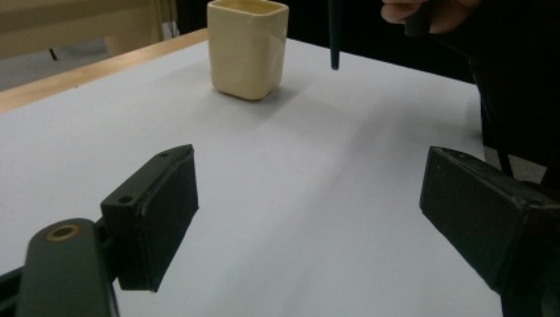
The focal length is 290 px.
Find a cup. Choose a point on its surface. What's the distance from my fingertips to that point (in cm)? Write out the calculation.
Where the fingertips would meet: at (305, 163), depth ~ 11.2 cm
Cup: at (247, 45), depth ~ 33.7 cm
Ahead = object depth - fingertip depth = 33.7 - 11.2 = 22.5 cm
Right of the fingertips ~ -4.8 cm
Down from the fingertips ~ -13.5 cm
Distance = sqrt(ahead**2 + right**2 + down**2) = sqrt(22.5**2 + (-4.8)**2 + (-13.5)**2) = 26.7 cm
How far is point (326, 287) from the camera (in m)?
0.199
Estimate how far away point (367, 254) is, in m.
0.223
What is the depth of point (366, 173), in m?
0.296
